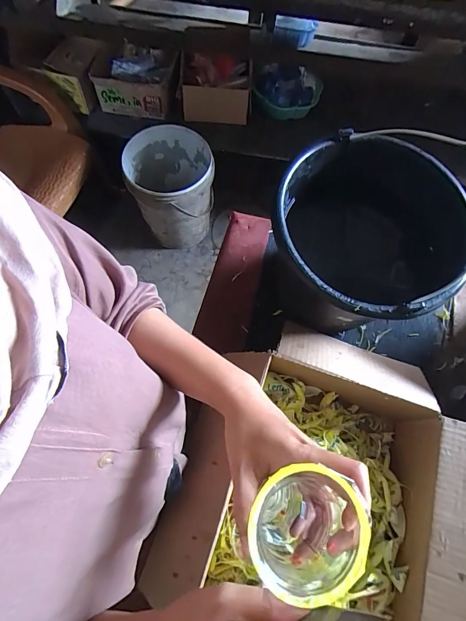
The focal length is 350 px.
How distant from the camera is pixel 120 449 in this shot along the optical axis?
26.2cm

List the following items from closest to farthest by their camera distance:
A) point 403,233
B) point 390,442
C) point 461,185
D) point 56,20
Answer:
1. point 461,185
2. point 390,442
3. point 403,233
4. point 56,20

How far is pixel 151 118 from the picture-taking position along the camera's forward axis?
1.26 m

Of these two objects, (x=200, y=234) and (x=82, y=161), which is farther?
(x=200, y=234)

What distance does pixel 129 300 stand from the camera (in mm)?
351

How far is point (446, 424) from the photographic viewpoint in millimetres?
452

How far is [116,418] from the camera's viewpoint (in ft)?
0.84

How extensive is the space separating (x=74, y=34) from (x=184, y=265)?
82.1 cm

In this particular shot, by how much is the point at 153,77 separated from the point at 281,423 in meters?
1.34

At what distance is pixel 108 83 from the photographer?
3.925 feet

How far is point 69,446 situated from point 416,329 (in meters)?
0.61

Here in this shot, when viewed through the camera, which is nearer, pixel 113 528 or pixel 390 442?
pixel 113 528

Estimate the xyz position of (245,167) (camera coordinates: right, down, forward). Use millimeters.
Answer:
(51, -577, 1388)

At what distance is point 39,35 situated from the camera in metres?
1.07

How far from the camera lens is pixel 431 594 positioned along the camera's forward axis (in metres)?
0.39

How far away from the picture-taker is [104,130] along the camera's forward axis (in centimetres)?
130.3

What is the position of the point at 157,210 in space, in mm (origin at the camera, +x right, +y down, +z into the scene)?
(-266, -352, 1215)

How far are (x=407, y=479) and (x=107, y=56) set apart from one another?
4.816 feet

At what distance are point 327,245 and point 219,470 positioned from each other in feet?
1.53

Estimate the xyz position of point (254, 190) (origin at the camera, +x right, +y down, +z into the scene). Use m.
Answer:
(0.090, -0.517, 1.482)

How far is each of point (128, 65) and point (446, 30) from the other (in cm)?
98.1

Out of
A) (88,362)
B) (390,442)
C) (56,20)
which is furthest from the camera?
(56,20)

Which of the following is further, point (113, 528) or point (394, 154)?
point (394, 154)
